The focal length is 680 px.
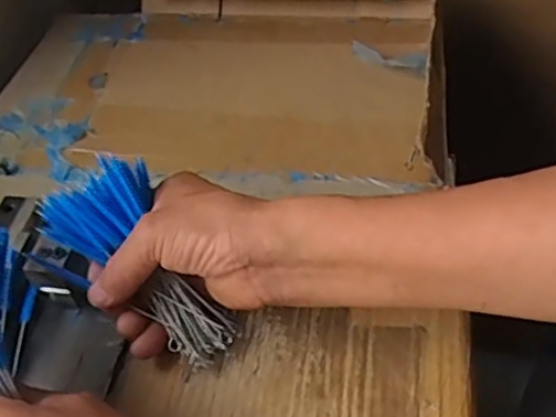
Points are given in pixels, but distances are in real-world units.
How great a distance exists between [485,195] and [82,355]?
10.27 inches

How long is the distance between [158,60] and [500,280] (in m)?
0.43

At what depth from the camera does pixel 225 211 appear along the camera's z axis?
0.37 m

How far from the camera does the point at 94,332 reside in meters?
0.43

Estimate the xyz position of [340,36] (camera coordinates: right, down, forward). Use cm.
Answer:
(6.3, -17.3, 68.2)

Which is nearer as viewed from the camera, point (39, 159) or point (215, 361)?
point (215, 361)

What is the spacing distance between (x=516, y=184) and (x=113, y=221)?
229mm

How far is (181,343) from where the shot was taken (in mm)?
409

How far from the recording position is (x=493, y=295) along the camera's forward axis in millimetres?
349

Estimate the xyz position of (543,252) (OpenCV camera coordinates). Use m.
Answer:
(0.129, 0.021, 0.325)

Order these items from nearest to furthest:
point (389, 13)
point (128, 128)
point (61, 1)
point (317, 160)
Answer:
point (317, 160), point (128, 128), point (389, 13), point (61, 1)

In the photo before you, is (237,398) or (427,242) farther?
(237,398)

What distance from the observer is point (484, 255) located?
1.099ft

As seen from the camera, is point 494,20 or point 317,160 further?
point 494,20

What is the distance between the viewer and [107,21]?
0.74m

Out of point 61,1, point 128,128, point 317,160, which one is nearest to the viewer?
point 317,160

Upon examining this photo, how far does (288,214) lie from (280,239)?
1.5cm

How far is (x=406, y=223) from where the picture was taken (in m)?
0.35

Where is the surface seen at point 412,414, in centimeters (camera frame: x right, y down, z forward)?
(7.7, 11.9, 38.8)

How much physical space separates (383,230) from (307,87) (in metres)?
0.27

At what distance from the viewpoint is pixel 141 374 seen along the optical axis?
417mm

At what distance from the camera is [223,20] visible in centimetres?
71.9

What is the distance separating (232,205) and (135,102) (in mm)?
280
